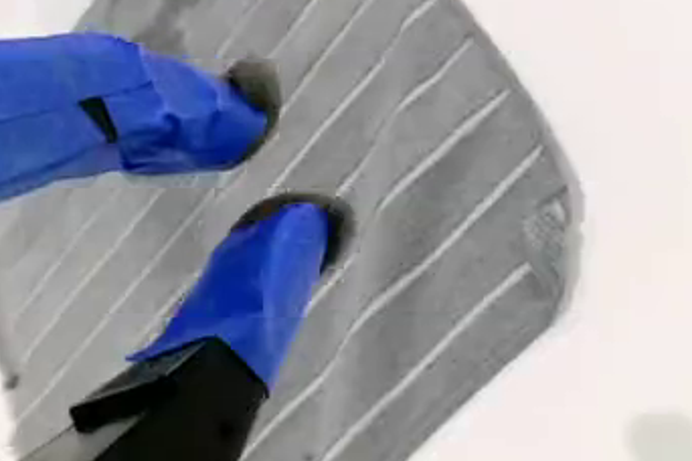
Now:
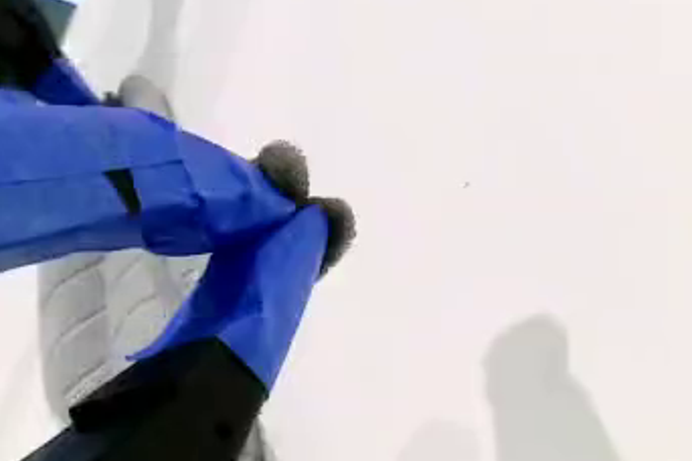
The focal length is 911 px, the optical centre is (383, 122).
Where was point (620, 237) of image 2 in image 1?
[674, 194]
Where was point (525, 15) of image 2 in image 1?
[611, 22]
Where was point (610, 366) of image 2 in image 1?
[659, 265]
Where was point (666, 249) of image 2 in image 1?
out of view
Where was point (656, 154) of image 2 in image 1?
out of view
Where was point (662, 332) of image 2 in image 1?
out of view
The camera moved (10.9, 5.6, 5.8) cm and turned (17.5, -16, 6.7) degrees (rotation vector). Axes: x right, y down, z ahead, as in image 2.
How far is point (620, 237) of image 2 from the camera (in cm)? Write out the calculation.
In image 1: (674, 194)
Lens distortion: small
Without the rotation = (674, 194) rotated by (-17.5, 16, -6.7) degrees = (1057, 465)
Parallax in x = 1057 − 620 = 437 px
Pixels from centre = 1057 − 383 = 674 px
Depth = (focal length × move right − pixels from centre × move ahead) ÷ parallax = (911 × 10.9 − 674 × 5.8) ÷ 437 = (9929.9 − 3909.2) ÷ 437 = 6020.7 ÷ 437 = 13.8 cm
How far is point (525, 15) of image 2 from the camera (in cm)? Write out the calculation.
In image 1: (611, 22)
Lens distortion: small
Without the rotation = (611, 22) rotated by (-17.5, 16, -6.7) degrees = (917, 263)
Parallax in x = 917 − 525 = 392 px
Pixels from centre = 917 − 383 = 534 px
Depth = (focal length × move right − pixels from centre × move ahead) ÷ parallax = (911 × 10.9 − 534 × 5.8) ÷ 392 = (9929.9 − 3097.2) ÷ 392 = 6832.7 ÷ 392 = 17.4 cm
